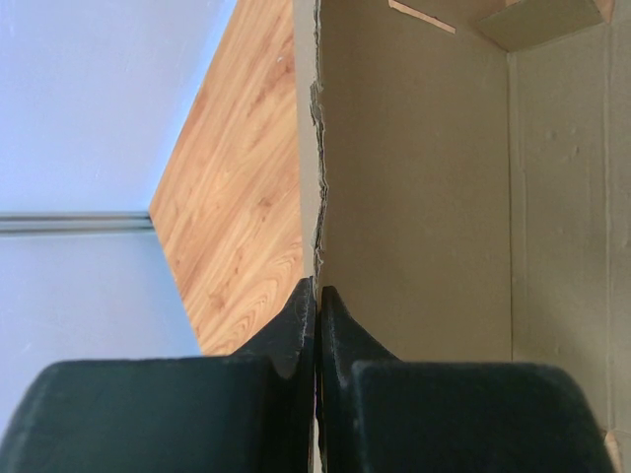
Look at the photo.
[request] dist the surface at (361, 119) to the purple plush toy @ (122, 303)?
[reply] I can't find the purple plush toy in this picture.
